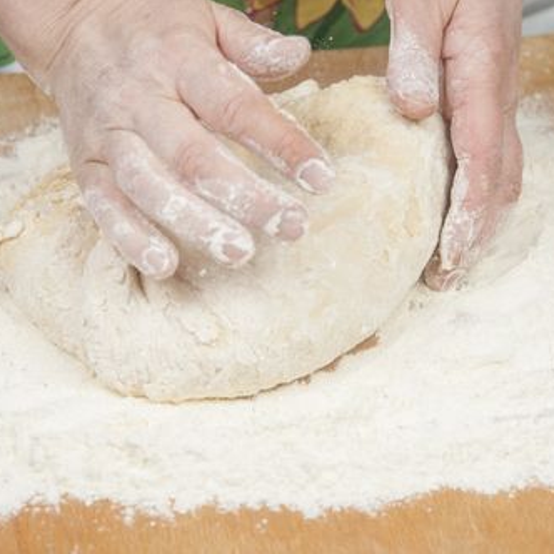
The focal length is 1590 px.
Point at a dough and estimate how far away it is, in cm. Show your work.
Position in the image: (249, 297)
Edge pixels: (45, 334), (443, 194)
Apparent size = sqrt((443 - 45)**2 + (334 - 194)**2) = 422 px
True size ~ 24.0 cm
Depth = focal length * true size / apparent size = 1590 * 24.0 / 422 = 90.4 cm
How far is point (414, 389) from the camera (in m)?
0.905
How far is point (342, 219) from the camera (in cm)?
90.2
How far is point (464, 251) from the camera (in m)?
0.952
